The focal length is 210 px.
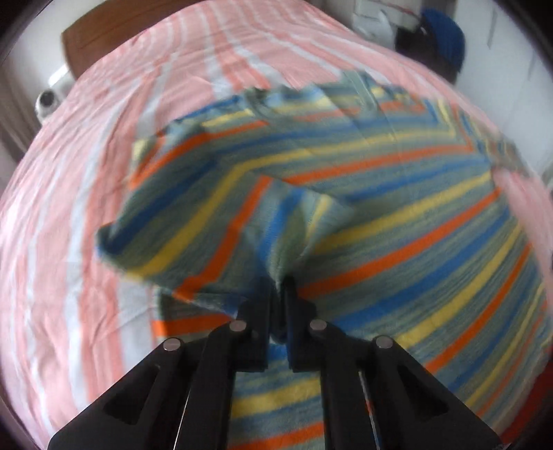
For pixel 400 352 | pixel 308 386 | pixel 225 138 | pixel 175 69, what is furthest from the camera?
pixel 175 69

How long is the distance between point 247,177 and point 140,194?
0.276 ft

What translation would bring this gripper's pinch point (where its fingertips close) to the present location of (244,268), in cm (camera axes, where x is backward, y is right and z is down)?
(-0.5, -2.0, -1.0)

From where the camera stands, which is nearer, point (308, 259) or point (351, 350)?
point (351, 350)

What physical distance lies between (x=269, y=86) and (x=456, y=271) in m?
0.30

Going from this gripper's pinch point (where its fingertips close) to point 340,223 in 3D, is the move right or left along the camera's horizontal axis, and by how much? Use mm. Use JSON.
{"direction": "right", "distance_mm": 49}

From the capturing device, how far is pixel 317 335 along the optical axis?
73mm

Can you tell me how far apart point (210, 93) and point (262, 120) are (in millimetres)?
113

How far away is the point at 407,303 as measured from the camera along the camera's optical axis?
0.13 metres

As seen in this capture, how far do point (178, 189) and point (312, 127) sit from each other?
0.14 m

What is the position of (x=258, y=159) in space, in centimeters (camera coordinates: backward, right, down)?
(-17.7, -1.4, -6.0)

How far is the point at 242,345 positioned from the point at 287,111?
21.5cm

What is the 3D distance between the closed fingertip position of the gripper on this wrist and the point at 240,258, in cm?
2.9

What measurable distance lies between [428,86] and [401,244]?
0.43 metres

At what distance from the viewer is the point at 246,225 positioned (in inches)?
5.87

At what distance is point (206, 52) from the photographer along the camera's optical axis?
40.1cm

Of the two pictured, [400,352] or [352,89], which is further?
[352,89]

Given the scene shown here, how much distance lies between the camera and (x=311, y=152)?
0.18 metres

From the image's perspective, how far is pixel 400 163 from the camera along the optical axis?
0.18 metres

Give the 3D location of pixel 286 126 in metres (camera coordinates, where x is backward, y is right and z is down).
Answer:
(-0.192, 0.011, -0.100)

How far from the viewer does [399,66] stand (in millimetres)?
341

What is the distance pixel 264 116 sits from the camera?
201 millimetres

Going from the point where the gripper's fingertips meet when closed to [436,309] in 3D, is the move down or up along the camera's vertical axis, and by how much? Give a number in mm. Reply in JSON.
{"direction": "down", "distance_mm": 31}

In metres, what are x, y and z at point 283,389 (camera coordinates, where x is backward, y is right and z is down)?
(-0.109, 0.006, 0.102)

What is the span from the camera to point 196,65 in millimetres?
327

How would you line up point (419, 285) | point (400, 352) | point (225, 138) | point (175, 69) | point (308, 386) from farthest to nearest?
point (175, 69)
point (225, 138)
point (419, 285)
point (308, 386)
point (400, 352)

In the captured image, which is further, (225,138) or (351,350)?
(225,138)
